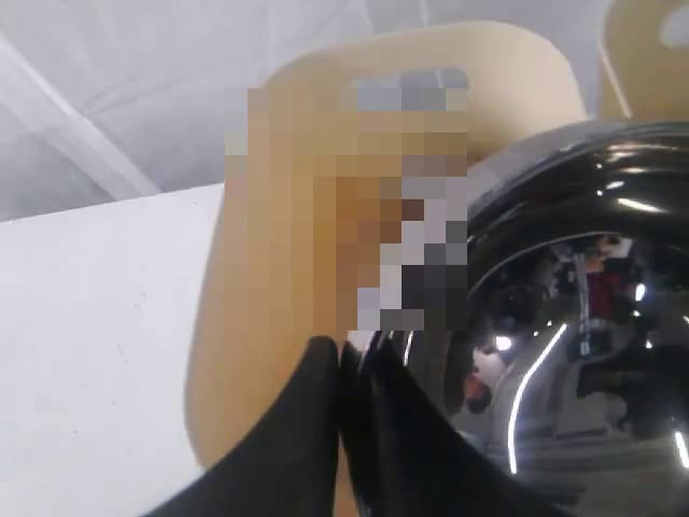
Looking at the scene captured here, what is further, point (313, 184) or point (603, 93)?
point (313, 184)

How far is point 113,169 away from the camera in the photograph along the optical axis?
0.560 meters

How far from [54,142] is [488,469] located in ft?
1.825

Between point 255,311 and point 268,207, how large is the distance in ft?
0.213

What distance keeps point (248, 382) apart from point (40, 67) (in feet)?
1.149

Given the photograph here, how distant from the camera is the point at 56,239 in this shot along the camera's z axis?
19.78 inches

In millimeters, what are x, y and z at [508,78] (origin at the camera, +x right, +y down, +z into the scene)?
(95, -90, 305)

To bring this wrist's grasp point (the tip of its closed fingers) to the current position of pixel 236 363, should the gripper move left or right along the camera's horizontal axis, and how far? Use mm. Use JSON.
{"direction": "left", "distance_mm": 53}

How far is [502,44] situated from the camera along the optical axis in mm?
292

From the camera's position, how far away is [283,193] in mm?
325

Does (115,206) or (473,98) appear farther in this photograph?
(115,206)

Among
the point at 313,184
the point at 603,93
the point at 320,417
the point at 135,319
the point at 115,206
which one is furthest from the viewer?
the point at 115,206

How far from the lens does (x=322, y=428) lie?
0.082 m

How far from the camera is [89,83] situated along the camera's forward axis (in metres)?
0.462

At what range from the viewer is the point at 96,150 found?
1.751ft

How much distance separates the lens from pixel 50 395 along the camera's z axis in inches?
16.30

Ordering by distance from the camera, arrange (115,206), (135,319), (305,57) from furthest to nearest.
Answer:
(115,206) > (135,319) > (305,57)

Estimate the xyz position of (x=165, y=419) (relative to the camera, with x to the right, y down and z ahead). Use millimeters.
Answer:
(-126, 132, 380)

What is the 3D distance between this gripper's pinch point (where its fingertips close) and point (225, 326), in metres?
0.155

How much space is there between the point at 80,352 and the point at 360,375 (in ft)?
1.314

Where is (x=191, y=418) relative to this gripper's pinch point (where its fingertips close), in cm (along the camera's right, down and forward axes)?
(-6.4, 4.4, 10.1)

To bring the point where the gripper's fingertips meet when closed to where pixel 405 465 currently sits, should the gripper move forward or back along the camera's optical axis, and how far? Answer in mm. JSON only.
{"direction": "back", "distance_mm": 49}

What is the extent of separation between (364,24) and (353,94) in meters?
0.121

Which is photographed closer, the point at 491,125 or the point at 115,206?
the point at 491,125

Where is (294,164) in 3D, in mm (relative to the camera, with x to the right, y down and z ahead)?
(-30, -44, 333)

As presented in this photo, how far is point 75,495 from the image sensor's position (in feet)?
1.200
